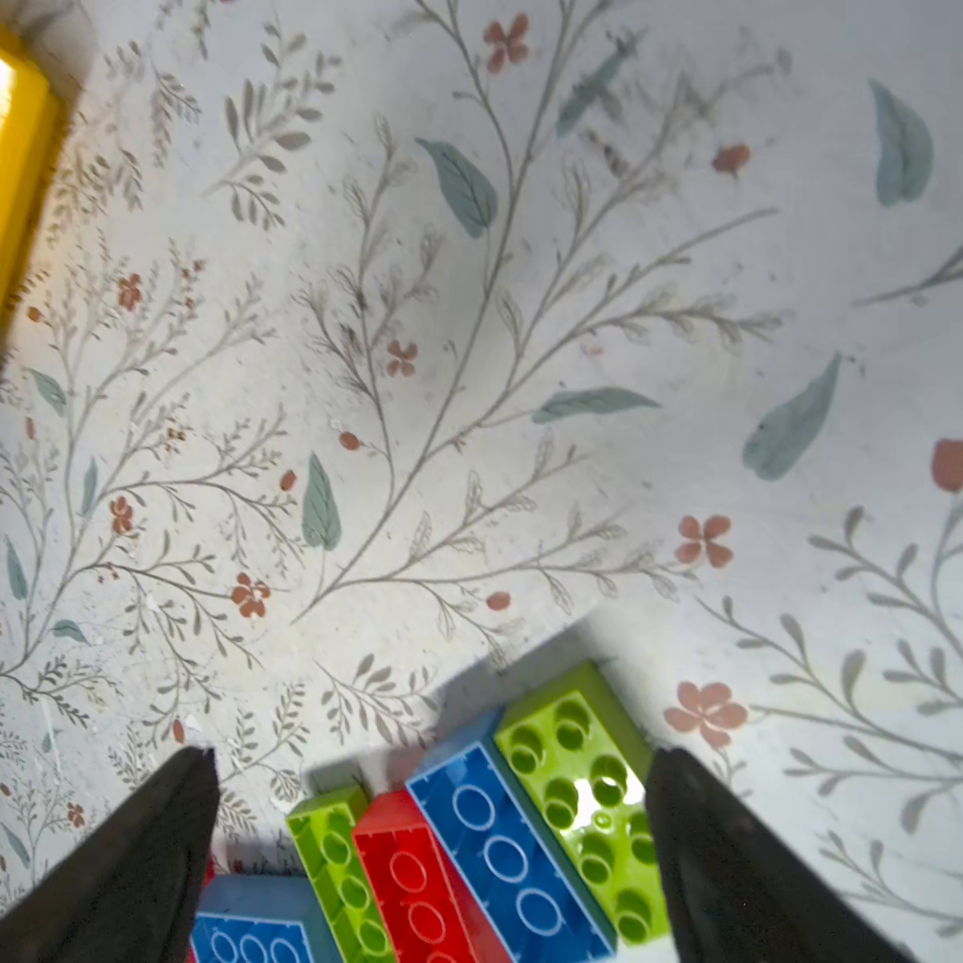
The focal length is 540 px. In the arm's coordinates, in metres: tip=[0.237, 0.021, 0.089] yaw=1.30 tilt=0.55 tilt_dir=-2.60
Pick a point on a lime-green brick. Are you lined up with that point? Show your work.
Lime-green brick: at (576, 750)
Where the gripper would land: (547, 623)
Gap right in the picture ≈ 0.013 m
Gap up in the picture ≈ -0.024 m
Picture right, in the arm's axes = (cos(yaw), sin(yaw)) = (cos(1.30), sin(1.30)) = (0.267, 0.964)
Picture up, in the arm's axes = (-sin(yaw), cos(yaw)) = (-0.964, 0.267)
Move = gap right * picture right + gap up * picture up = 0.013 * (0.267, 0.964) + (-0.024) * (-0.964, 0.267) = (0.027, 0.006) m
Target = tip + move = (0.237, 0.021) + (0.027, 0.006) = (0.264, 0.027) m
Distance to move = sqrt(0.027^2 + 0.006^2) = 0.028 m
Lined up (within 0.02 m)? 0.028 >= 0.02, so no
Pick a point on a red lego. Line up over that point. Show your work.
Red lego: at (432, 914)
Where the gripper would land: (547, 623)
Gap right in the picture ≈ -0.031 m
Gap up in the picture ≈ -0.090 m
Picture right, in the arm's axes = (cos(yaw), sin(yaw)) = (cos(1.30), sin(1.30)) = (0.267, 0.964)
Picture up, in the arm's axes = (-sin(yaw), cos(yaw)) = (-0.964, 0.267)
Move = gap right * picture right + gap up * picture up = -0.031 * (0.267, 0.964) + (-0.090) * (-0.964, 0.267) = (0.078, -0.054) m
Target = tip + move = (0.237, 0.021) + (0.078, -0.054) = (0.315, -0.033) m
Distance to move = sqrt(0.078^2 + (-0.054)^2) = 0.095 m
Already lined up (within 0.02 m)? 0.095 >= 0.02, so no
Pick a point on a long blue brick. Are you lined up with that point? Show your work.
Long blue brick: at (485, 820)
Where the gripper would land: (547, 623)
Gap right in the picture ≈ -0.012 m
Gap up in the picture ≈ -0.052 m
Picture right, in the arm's axes = (cos(yaw), sin(yaw)) = (cos(1.30), sin(1.30)) = (0.267, 0.964)
Picture up, in the arm's axes = (-sin(yaw), cos(yaw)) = (-0.964, 0.267)
Move = gap right * picture right + gap up * picture up = -0.012 * (0.267, 0.964) + (-0.052) * (-0.964, 0.267) = (0.047, -0.025) m
Target = tip + move = (0.237, 0.021) + (0.047, -0.025) = (0.284, -0.004) m
Distance to move = sqrt(0.047^2 + (-0.025)^2) = 0.053 m
Lined up (within 0.02 m)? 0.053 >= 0.02, so no
